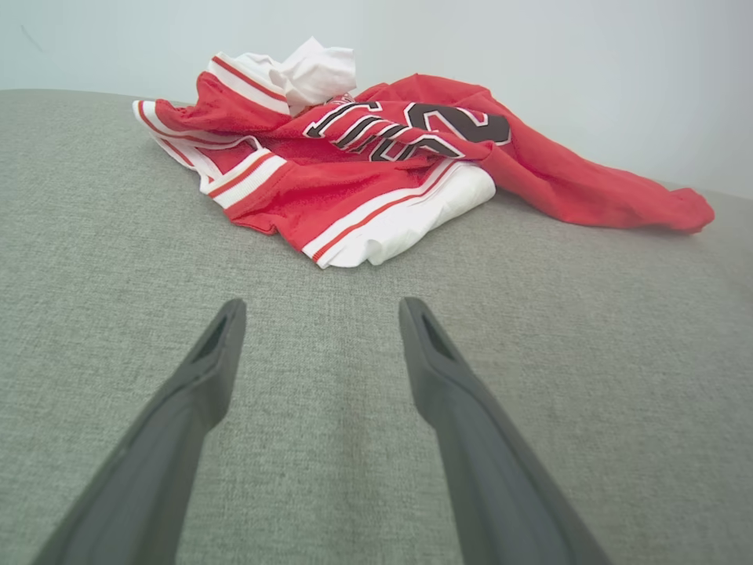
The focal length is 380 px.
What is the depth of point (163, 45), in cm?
47.8
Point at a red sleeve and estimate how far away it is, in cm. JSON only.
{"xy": [591, 195], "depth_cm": 27.6}
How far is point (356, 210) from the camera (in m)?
0.23
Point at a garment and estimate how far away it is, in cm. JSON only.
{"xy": [347, 173], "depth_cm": 24.4}
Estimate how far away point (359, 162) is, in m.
0.26
